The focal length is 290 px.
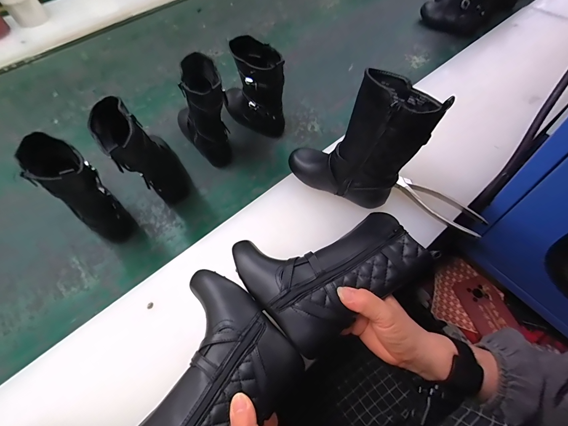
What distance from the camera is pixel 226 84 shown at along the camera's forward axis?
76.1 cm

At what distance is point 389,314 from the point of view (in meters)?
0.313

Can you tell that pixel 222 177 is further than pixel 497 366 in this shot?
Yes

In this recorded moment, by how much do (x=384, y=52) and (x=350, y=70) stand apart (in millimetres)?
116

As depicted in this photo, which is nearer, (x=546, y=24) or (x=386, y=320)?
(x=386, y=320)

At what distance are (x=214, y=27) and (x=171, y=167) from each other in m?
0.619

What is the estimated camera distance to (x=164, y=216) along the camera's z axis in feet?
1.790

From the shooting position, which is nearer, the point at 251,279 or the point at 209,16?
the point at 251,279

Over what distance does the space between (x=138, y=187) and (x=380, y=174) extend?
0.461 metres

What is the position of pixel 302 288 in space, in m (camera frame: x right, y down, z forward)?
(0.022, 0.087, 0.339)

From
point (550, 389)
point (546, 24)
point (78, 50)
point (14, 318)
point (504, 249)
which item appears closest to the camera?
point (550, 389)

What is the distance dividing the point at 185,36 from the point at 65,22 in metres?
0.382

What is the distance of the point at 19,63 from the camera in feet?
2.807

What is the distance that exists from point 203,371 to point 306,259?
0.522ft

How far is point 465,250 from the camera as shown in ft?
1.926

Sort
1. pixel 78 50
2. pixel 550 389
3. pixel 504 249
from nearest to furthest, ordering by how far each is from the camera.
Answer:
pixel 550 389
pixel 504 249
pixel 78 50

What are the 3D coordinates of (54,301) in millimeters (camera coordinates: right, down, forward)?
(-360, 139, 478)

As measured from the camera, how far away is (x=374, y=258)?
0.343m

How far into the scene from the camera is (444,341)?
327 millimetres

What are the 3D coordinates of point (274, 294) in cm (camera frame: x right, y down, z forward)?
(-1.0, 9.5, 34.4)

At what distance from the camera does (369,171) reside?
39.7 centimetres

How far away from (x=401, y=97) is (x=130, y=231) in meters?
0.480

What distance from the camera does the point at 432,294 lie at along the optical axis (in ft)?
2.115
